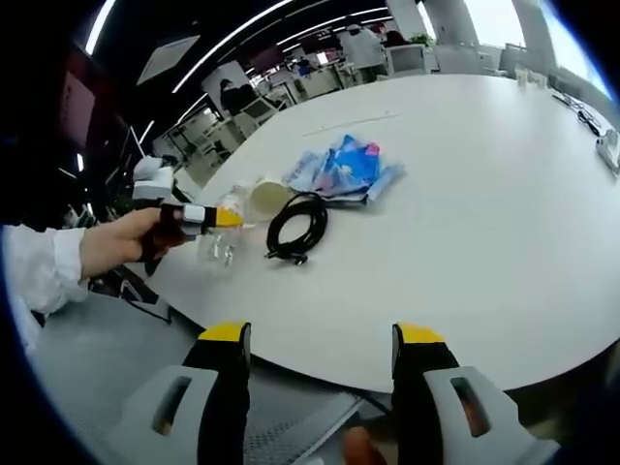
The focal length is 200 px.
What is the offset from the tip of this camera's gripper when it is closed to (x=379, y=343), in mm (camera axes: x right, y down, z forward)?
(45, 46, 40)

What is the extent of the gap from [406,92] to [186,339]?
3.074ft

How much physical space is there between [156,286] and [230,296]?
348 millimetres

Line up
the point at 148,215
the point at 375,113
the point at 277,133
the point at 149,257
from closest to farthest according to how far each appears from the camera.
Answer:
the point at 148,215, the point at 149,257, the point at 375,113, the point at 277,133

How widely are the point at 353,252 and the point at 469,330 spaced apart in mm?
162

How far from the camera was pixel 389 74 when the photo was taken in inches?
81.70

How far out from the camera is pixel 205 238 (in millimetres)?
301

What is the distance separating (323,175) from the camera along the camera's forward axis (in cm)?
29.4

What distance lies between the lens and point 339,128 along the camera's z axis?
0.516 meters

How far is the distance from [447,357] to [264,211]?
335 mm

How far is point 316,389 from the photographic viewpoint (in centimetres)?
15.7

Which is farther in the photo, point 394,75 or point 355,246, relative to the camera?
point 394,75

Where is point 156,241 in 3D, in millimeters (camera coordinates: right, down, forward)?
(-247, 9, 236)

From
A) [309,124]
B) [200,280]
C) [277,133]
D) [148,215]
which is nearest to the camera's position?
[148,215]

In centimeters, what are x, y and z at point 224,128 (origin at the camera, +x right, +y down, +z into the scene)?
(-192.9, -217.1, 339.5)

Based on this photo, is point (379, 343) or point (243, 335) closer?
point (243, 335)

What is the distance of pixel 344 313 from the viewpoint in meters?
0.202

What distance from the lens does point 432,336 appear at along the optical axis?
3.18 inches

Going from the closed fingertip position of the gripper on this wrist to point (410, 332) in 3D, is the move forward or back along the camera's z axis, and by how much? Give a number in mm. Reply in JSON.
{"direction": "back", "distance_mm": 38}

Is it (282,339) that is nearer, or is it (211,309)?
(282,339)

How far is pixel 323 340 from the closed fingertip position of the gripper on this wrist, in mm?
83

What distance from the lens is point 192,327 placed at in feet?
0.919

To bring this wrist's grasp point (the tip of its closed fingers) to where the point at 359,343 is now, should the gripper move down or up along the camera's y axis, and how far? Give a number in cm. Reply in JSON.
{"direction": "down", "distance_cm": 4.9}

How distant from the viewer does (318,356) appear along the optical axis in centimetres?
18.1

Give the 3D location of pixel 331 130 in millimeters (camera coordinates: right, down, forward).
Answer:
(34, -299, 525)

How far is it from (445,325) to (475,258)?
8.0 centimetres

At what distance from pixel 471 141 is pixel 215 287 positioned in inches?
21.23
